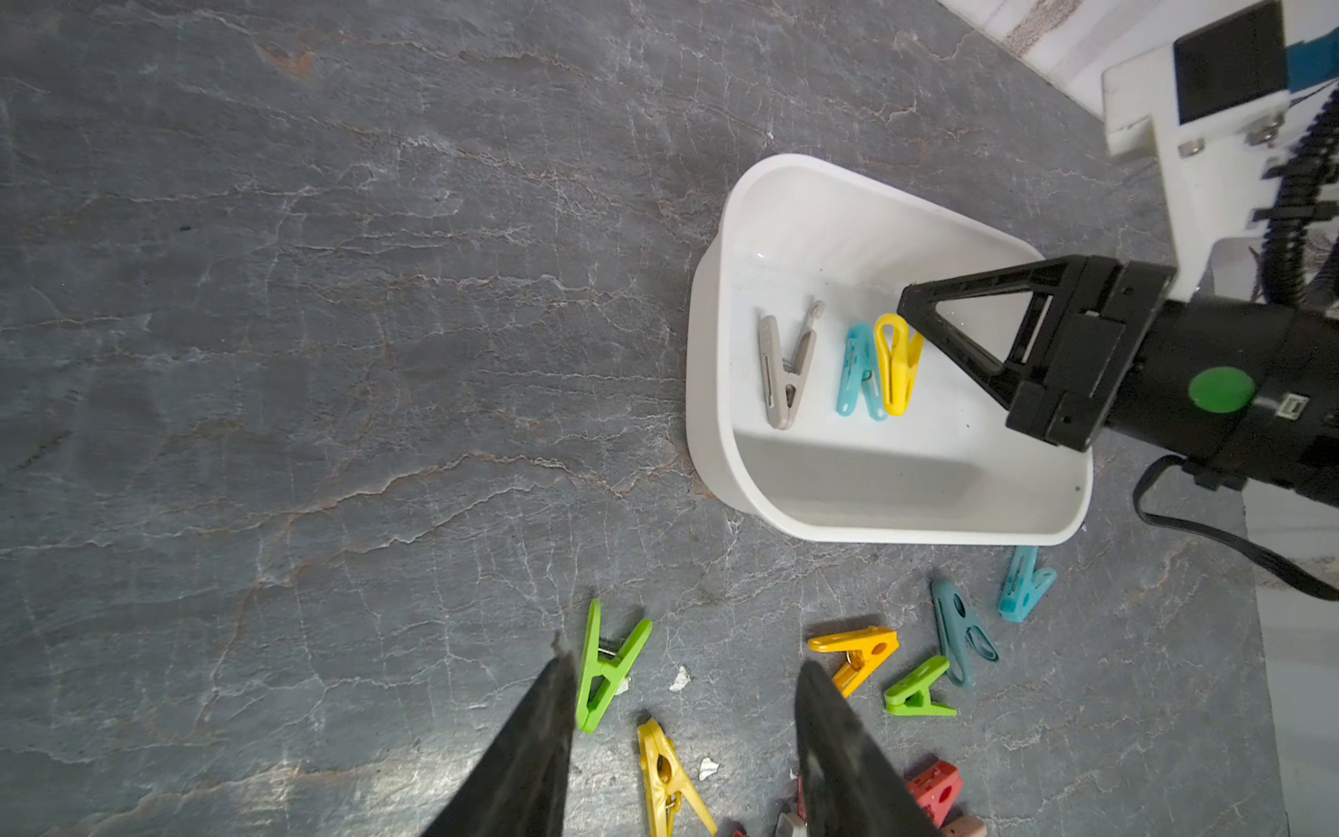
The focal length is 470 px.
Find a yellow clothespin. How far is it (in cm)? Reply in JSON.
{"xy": [898, 377], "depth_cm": 26.8}
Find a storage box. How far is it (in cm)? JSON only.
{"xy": [856, 485], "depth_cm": 27.8}
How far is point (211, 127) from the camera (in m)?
0.183
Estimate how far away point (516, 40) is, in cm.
23.8
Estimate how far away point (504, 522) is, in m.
0.203
